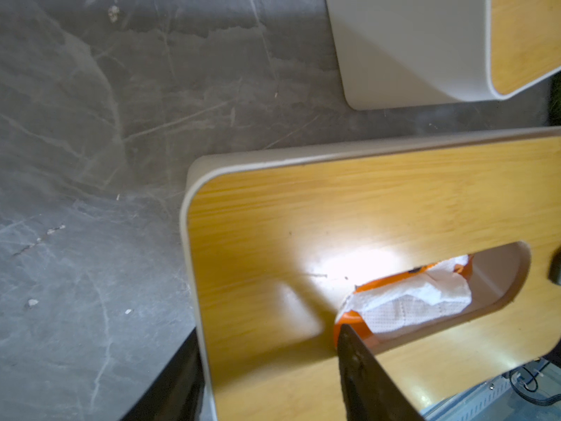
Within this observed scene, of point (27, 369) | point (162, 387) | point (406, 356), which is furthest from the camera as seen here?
point (27, 369)

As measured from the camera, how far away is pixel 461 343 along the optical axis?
0.129 m

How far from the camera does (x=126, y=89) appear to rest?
4.90 inches

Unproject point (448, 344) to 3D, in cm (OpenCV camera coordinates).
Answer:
(8.4, 6.3, 12.5)

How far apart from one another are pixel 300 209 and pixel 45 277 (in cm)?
15.7

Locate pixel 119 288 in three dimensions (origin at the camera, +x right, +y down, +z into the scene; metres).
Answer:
(-0.105, 0.048, 0.148)

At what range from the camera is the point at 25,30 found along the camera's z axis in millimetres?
103

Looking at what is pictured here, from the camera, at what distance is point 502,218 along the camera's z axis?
0.369ft

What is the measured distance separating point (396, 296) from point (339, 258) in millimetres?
48

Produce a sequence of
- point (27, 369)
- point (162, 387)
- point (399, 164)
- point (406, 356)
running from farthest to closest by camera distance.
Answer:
point (27, 369) → point (406, 356) → point (399, 164) → point (162, 387)

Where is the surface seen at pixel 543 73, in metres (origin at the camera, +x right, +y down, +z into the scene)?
(0.118, -0.058, 0.110)

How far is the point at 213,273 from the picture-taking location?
2.95 inches

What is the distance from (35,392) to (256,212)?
0.196 m

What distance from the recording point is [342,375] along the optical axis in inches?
3.45

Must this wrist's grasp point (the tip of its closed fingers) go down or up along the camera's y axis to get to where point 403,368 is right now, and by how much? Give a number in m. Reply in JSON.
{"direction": "down", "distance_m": 0.023}

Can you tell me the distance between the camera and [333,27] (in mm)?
159

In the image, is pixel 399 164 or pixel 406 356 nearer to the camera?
pixel 399 164

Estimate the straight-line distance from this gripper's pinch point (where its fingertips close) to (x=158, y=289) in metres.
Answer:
0.101

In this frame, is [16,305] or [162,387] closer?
[162,387]

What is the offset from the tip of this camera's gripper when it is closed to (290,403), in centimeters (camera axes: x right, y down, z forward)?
(0.9, 2.8, 0.4)

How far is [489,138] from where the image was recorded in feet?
0.336

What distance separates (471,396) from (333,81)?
0.489 m

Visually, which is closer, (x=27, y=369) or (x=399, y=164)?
(x=399, y=164)

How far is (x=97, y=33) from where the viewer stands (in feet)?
0.374

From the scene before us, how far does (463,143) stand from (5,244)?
0.226 meters

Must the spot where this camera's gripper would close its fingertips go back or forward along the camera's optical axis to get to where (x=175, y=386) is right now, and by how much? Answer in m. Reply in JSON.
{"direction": "back", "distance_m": 0.028}

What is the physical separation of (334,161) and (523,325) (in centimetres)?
16.0
